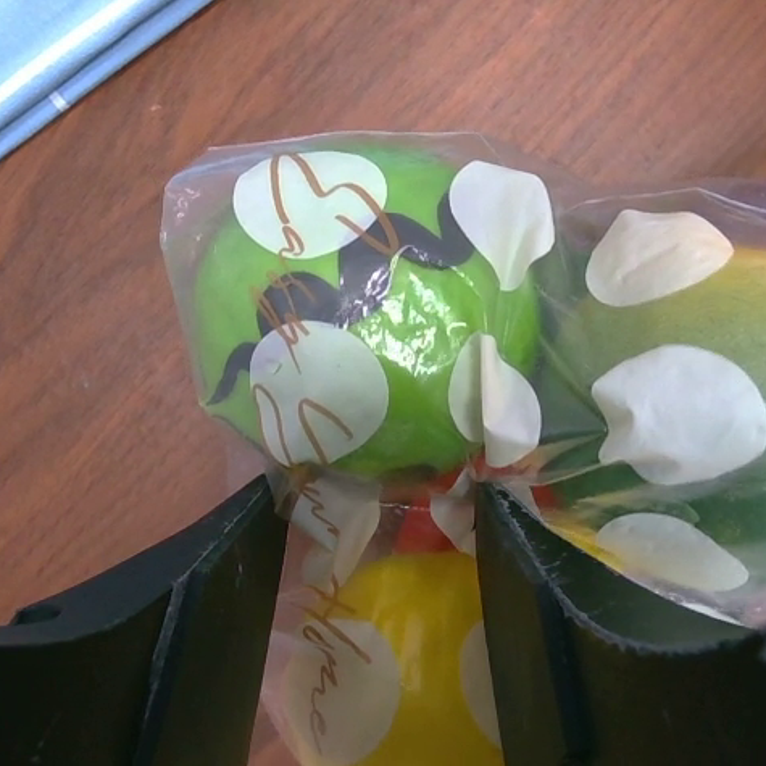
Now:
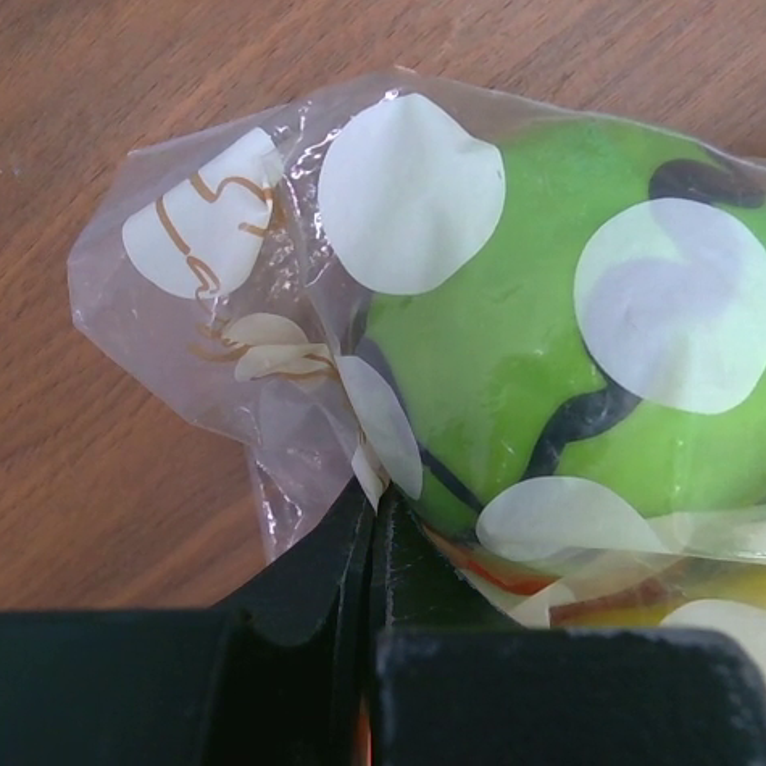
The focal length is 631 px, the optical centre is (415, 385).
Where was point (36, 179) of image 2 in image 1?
[100, 388]
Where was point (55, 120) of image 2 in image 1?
[113, 344]
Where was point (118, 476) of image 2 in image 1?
hidden
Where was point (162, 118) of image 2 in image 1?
hidden
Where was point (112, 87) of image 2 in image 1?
[153, 316]
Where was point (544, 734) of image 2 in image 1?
on the gripper
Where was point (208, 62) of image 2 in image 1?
hidden
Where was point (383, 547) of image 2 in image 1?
on the gripper
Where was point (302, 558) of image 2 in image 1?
on the gripper
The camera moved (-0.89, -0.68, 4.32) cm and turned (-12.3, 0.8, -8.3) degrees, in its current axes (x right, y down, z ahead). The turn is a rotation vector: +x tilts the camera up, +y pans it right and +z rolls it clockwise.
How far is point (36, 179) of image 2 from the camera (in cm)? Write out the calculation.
Match in image 1: (100, 388)
Lens distortion: small
With the camera's turn undone = (100, 388) rotated by (12.3, -0.8, 8.3) degrees = (92, 202)
Parallax in x = 92 - 36 = 56 px
Pixels from centre = 92 - 415 = -323 px
Depth = (focal length * move right - pixels from centre * move ahead) / parallax = (631 * (-0.89) - (-323) * 4.32) / 56 = (-561.59 - (-1395.36)) / 56 = 833.77 / 56 = 14.9 cm
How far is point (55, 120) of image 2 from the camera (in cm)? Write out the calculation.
Match in image 1: (113, 344)
Lens distortion: small
With the camera's turn undone = (113, 344) rotated by (12.3, -0.8, 8.3) degrees = (108, 156)
Parallax in x = 108 - 55 = 53 px
Pixels from centre = 108 - 415 = -307 px
Depth = (focal length * move right - pixels from centre * move ahead) / parallax = (631 * (-0.89) - (-307) * 4.32) / 53 = (-561.59 - (-1326.24)) / 53 = 764.65 / 53 = 14.4 cm
